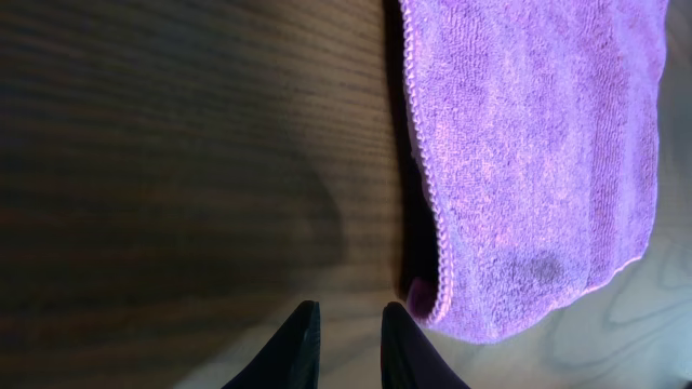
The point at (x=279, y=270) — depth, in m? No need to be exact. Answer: Maybe 0.10 m.
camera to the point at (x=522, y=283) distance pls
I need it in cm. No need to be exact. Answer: Looks like 17 cm.
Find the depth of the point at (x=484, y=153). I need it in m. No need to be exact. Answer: The point at (x=484, y=153) sits about 0.15 m away.
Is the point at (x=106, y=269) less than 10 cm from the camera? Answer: yes
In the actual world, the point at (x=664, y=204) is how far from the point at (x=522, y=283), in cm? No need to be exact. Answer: Just about 29 cm.
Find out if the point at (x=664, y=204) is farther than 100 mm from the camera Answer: yes
